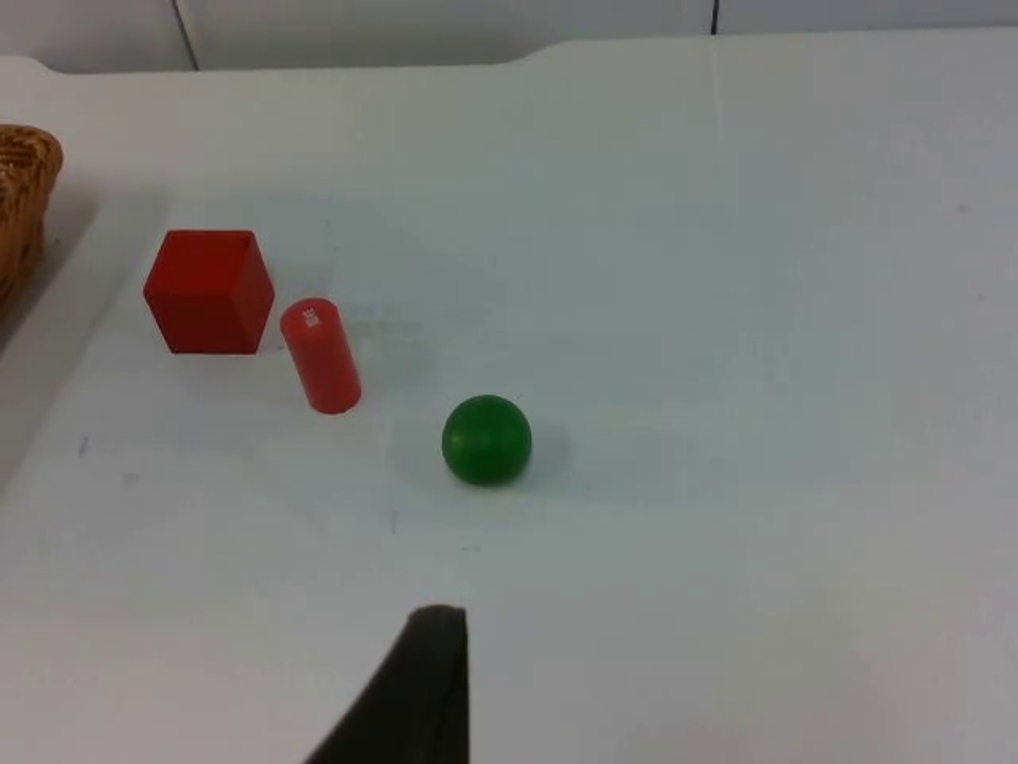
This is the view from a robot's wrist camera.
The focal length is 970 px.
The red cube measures 7 cm across.
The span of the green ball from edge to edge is 4 cm.
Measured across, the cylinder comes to 3 cm.
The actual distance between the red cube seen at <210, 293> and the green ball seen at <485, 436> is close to 17 cm.
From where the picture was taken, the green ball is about 45 cm away.
